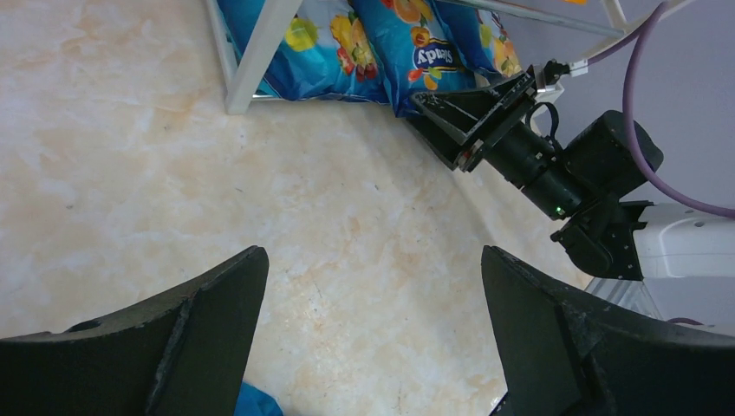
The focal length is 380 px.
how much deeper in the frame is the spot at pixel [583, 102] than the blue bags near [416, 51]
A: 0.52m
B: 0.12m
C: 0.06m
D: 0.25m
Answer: D: 0.25m
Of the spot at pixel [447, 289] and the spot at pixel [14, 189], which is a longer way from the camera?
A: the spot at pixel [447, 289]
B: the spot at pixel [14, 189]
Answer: A: the spot at pixel [447, 289]
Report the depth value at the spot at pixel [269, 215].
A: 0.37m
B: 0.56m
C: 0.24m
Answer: A: 0.37m
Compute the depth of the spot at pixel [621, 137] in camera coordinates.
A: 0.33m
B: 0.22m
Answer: A: 0.33m
